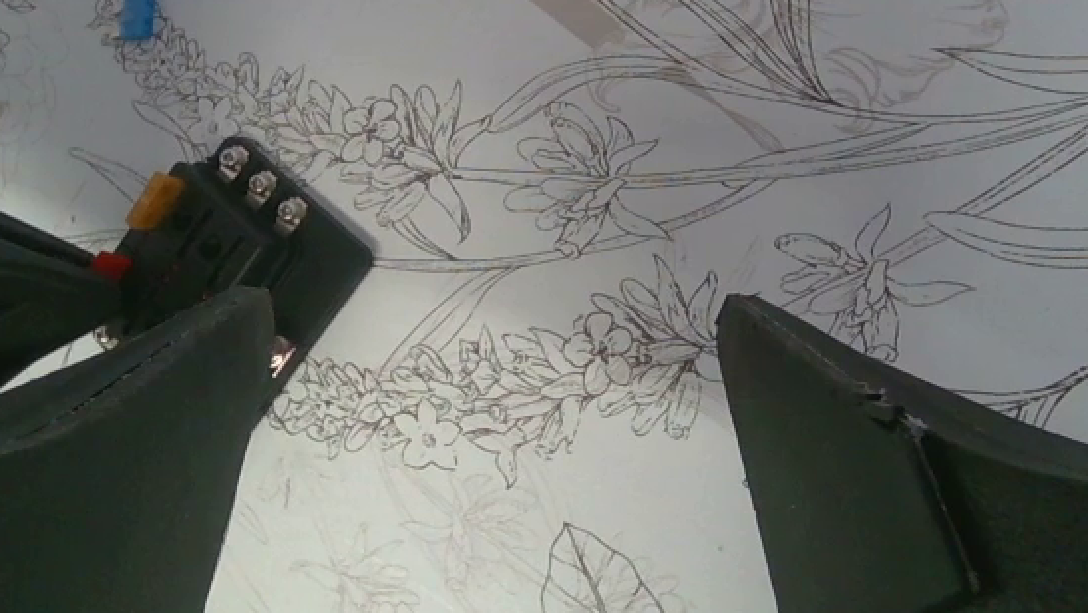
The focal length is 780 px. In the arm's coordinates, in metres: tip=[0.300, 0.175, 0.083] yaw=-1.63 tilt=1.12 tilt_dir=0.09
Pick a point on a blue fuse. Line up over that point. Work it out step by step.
Blue fuse: pixel (138, 12)
Spot straight below the gripper: (568, 337)
Error right in the image ≈ -0.159 m
Error up in the image ≈ 0.121 m
Image right, in the arm's axes = (cos(yaw), sin(yaw)) = (cos(-1.63), sin(-1.63)) = (-0.059, -0.998)
Image up, in the arm's axes = (-sin(yaw), cos(yaw)) = (0.998, -0.059)
Move = error right * image right + error up * image up = -0.159 * (-0.059, -0.998) + 0.121 * (0.998, -0.059) = (0.130, 0.152) m
New position = tip + move = (0.300, 0.175) + (0.130, 0.152) = (0.430, 0.327) m
Length of the move = sqrt(0.130^2 + 0.152^2) = 0.200 m
Lined up before moving (within 0.02 m)? 0.200 >= 0.02, so no
